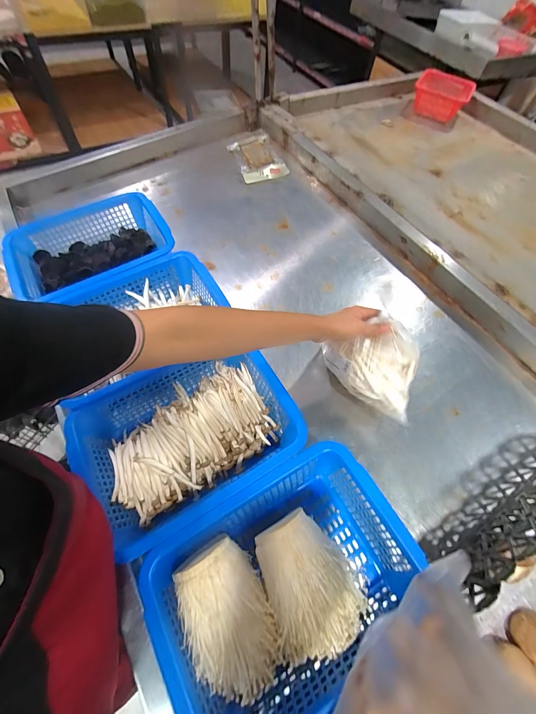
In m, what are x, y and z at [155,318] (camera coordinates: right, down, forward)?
(-0.125, -0.042, 0.330)

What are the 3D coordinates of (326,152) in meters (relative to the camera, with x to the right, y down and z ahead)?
(0.156, -0.551, 0.798)

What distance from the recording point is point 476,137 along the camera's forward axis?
1055mm

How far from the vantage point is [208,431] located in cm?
46.0

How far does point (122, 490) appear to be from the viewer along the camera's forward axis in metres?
0.425

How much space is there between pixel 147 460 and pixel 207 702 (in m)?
0.270

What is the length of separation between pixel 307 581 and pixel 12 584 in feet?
0.931

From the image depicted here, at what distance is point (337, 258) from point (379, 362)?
0.339 metres

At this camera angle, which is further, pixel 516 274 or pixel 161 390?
pixel 516 274

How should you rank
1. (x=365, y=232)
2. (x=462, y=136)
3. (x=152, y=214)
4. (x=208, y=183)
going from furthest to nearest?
(x=462, y=136) > (x=208, y=183) > (x=365, y=232) > (x=152, y=214)

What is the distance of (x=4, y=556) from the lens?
0.185 meters

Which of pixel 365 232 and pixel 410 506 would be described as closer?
pixel 410 506

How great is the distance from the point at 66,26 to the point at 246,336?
105.03 inches

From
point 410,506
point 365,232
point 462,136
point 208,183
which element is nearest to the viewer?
point 410,506

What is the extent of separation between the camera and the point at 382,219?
0.703 meters

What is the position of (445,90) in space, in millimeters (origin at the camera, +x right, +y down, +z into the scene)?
(627, -941, 1045)

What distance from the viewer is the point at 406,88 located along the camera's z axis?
1109 mm

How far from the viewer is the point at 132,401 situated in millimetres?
477

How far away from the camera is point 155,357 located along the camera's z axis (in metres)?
0.342

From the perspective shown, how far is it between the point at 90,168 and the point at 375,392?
926mm

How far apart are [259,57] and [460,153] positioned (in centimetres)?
69.4

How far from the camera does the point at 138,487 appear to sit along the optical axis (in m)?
0.432

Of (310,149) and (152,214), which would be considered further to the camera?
(310,149)
